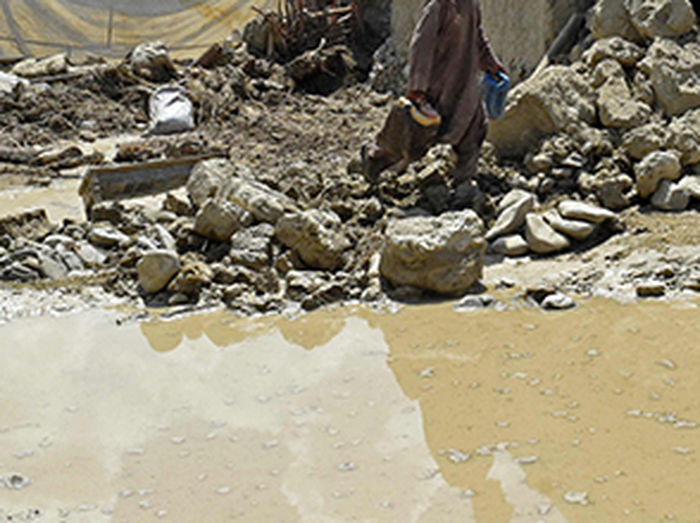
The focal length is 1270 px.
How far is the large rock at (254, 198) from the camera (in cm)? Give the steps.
Endpoints: (231, 179), (283, 217)
Real size ≈ 32.8 cm
Size in the image = √((283 - 231)² + (217 - 179)²) = 64 px
Distance from the camera = focal length × real size / size in the image = 1270 × 32.8 / 64 = 650.9 cm
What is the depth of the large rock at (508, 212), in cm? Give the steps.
Endpoints: (527, 191), (488, 240)
Real size ≈ 33.7 cm
Size in the image = √((527 - 488)² + (240 - 191)²) = 63 px
Distance from the camera = focal length × real size / size in the image = 1270 × 33.7 / 63 = 679.3 cm
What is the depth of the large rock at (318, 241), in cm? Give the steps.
Endpoints: (277, 240), (350, 241)
Real size ≈ 36.8 cm
Size in the image = √((350 - 277)² + (241 - 240)²) = 73 px
Distance from the camera = focal length × real size / size in the image = 1270 × 36.8 / 73 = 640.2 cm
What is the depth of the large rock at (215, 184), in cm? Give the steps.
Endpoints: (188, 197), (240, 167)
Real size ≈ 32.9 cm
Size in the image = √((240 - 188)² + (197 - 167)²) = 60 px
Distance from the camera = focal length × real size / size in the image = 1270 × 32.9 / 60 = 696.4 cm
